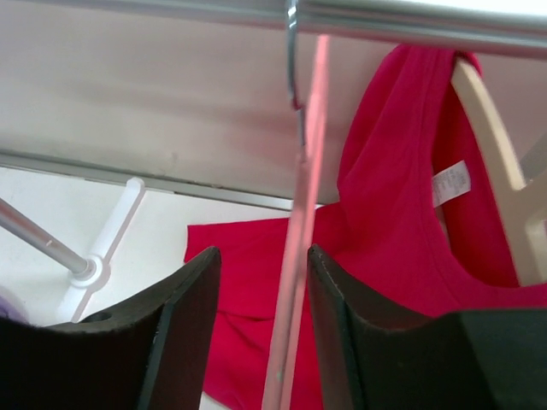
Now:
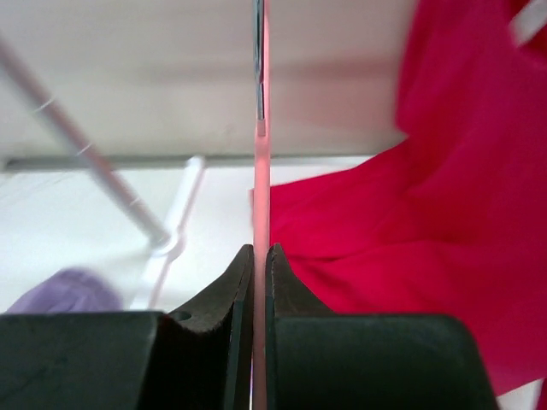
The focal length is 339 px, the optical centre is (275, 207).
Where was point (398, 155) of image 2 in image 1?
[341, 212]
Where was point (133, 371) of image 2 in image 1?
on the gripper
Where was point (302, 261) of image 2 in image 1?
[225, 316]
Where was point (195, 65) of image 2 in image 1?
[138, 92]
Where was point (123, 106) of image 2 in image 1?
[59, 114]
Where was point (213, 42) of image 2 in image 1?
[157, 75]
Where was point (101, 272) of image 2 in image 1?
[14, 297]
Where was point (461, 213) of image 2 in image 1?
hidden
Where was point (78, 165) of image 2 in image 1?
[6, 162]
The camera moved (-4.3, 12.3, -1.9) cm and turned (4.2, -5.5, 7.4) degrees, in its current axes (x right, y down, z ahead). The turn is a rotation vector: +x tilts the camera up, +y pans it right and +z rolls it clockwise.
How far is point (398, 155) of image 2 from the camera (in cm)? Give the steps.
Same point in image 1: (341, 212)
Lens distortion: small
Corrected for the turn = (341, 212) rotated by (-4.2, 5.5, -7.4) degrees = (377, 226)
Shift in y = 226 - 155 = 71 px
Pixels from centre = 226 - 207 = 19 px
Depth = (focal length * move down - pixels from centre * move ahead) / shift = (339 * 12.3 - 19 * (-1.9)) / 71 = (4169.7 - (-36.1)) / 71 = 4205.8 / 71 = 59.2 cm
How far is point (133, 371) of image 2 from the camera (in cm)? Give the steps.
Same point in image 1: it moves with the camera, so can't triangulate
Estimated depth ≈ 3.1 cm
